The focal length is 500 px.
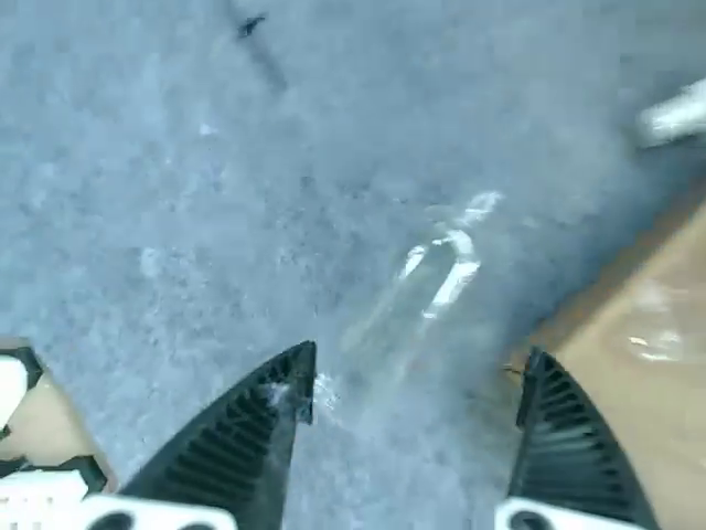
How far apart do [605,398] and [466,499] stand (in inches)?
2.93

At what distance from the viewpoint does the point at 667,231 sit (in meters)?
0.204

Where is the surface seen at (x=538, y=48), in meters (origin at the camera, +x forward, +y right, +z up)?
(0.236, 0.082, 0.103)

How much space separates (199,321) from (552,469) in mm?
167

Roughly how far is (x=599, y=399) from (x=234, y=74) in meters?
0.218

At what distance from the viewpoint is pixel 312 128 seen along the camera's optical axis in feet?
0.744

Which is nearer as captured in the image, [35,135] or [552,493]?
[552,493]

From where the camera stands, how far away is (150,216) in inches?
8.64

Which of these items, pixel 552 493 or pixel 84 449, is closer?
pixel 552 493

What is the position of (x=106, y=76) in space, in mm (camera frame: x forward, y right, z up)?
(226, -117, 85)

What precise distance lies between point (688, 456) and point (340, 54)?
237 millimetres

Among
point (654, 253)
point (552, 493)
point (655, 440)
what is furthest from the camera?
point (655, 440)

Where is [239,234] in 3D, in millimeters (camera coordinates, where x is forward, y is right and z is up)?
(220, -56, 14)

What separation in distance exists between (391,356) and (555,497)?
0.452 ft

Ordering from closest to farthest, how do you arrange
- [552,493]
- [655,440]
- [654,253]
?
[552,493] → [654,253] → [655,440]

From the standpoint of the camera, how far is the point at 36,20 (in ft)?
0.746

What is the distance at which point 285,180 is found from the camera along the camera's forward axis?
22.4 centimetres

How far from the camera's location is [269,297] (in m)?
0.218

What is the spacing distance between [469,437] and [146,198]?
0.176 meters

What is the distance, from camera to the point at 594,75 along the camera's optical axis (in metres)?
0.235

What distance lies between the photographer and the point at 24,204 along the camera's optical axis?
0.218 meters

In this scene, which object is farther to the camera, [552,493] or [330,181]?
[330,181]

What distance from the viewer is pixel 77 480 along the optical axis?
20.8 cm
